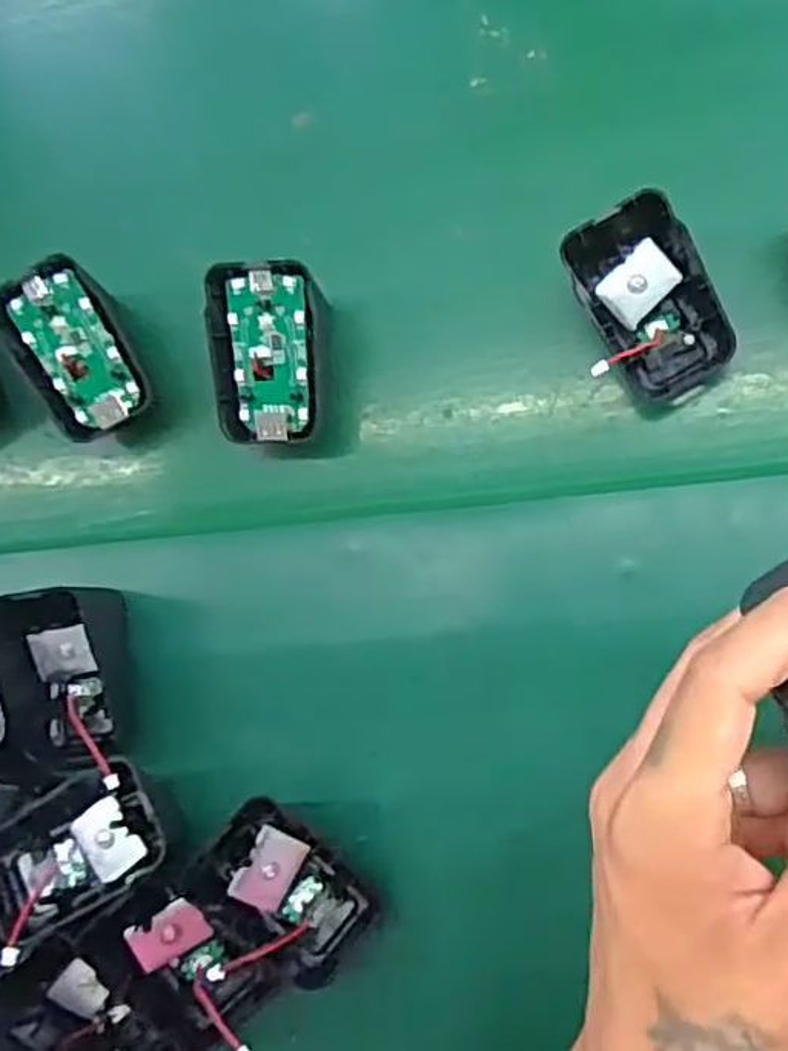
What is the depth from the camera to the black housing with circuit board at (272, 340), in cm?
35.8
